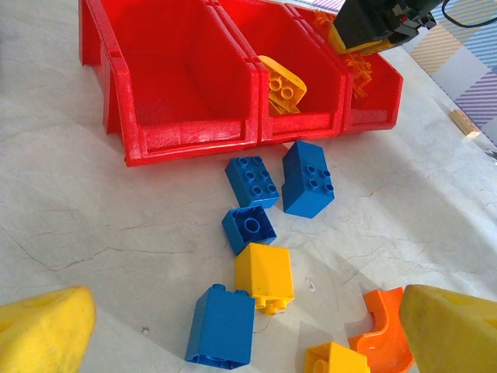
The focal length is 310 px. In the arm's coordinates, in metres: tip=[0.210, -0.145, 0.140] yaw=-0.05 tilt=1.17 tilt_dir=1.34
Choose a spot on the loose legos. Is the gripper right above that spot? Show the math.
Loose legos: at (308, 179)
Going straight down, the gripper lands at: (164, 366)
Gap right in the image ≈ 0.097 m
Gap up in the image ≈ 0.148 m
Image right, in the arm's axes = (cos(yaw), sin(yaw)) = (cos(-0.05), sin(-0.05)) = (0.999, -0.050)
Image up, in the arm's axes = (-sin(yaw), cos(yaw)) = (0.050, 0.999)
Move = gap right × image right + gap up × image up = 0.097 × (0.999, -0.050) + 0.148 × (0.050, 0.999) = (0.104, 0.143) m
Target = tip + move = (0.210, -0.145) + (0.104, 0.143) = (0.314, -0.002) m
Length of the move = √(0.104² + 0.143²) = 0.177 m
Lined up (within 0.02 m)? 0.177 ≥ 0.02, so no
